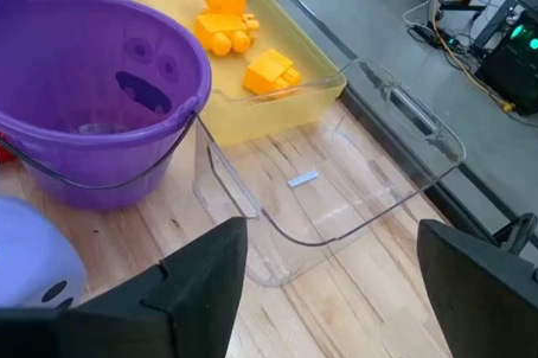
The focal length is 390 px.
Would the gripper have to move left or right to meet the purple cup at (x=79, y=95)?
left
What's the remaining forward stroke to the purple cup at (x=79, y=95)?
approx. 267 mm
